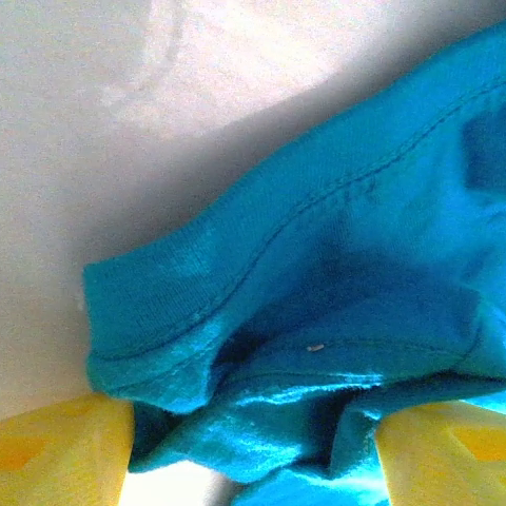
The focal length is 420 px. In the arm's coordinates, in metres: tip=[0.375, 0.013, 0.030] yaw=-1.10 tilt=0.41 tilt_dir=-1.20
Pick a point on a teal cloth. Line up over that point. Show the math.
Teal cloth: pixel (389, 268)
Spot straight below the gripper: (250, 406)
Error right in the image ≈ 0.036 m
Error up in the image ≈ 0.027 m
Image right, in the arm's axes = (cos(yaw), sin(yaw)) = (cos(-1.10), sin(-1.10)) = (0.454, -0.891)
Image up, in the arm's axes = (-sin(yaw), cos(yaw)) = (0.891, 0.454)
Move = error right · image right + error up · image up = 0.036 · (0.454, -0.891) + 0.027 · (0.891, 0.454) = (0.040, -0.020) m
Target = tip + move = (0.375, 0.013) + (0.040, -0.020) = (0.415, -0.007) m
Distance to move = √(0.040² + (-0.020)²) = 0.045 m
Lined up already (within 0.02 m)? 0.045 ≥ 0.02, so no
